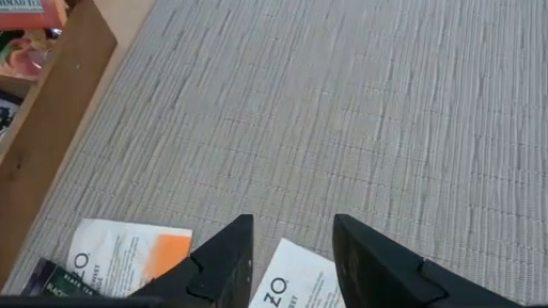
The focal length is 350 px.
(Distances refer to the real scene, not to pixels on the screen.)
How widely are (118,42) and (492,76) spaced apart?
0.312 m

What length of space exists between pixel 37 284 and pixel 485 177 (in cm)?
31.3

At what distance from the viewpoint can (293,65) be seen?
28.9cm

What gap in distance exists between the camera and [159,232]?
227mm

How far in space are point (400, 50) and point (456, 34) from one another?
0.053 meters

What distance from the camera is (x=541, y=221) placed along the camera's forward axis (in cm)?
23.9

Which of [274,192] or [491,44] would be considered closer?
[274,192]

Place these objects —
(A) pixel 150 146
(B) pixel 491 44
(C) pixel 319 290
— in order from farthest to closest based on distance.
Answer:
(B) pixel 491 44
(A) pixel 150 146
(C) pixel 319 290

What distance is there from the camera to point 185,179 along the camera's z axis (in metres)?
0.245

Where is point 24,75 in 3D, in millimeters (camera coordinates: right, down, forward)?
(-177, -56, 235)

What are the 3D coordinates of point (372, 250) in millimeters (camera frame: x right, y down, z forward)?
(22, 22, 79)

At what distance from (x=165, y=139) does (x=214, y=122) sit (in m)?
0.039

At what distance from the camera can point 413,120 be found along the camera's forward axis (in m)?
0.269

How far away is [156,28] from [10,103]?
0.433 ft

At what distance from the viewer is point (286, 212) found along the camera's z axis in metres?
0.237

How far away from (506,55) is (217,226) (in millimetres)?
271

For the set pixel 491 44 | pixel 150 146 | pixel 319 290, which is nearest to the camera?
pixel 319 290

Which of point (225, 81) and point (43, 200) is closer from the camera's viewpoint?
point (43, 200)

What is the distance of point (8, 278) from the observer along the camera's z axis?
0.213m

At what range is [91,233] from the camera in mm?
226

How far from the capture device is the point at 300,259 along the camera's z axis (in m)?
0.223

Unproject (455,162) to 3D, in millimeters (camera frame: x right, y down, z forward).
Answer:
(130, 6, 255)
